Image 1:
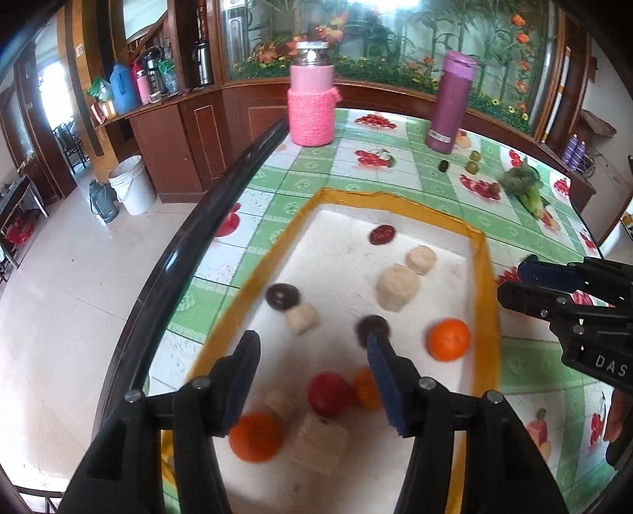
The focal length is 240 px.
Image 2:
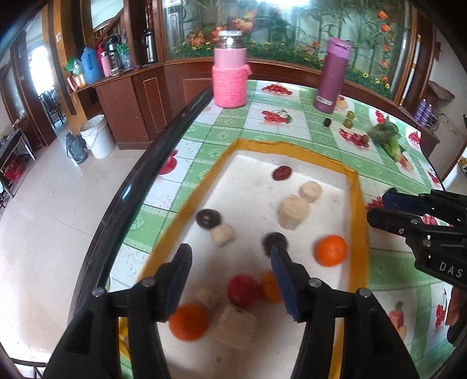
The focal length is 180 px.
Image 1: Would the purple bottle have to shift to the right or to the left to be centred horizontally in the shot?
left
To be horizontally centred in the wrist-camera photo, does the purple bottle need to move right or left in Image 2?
left
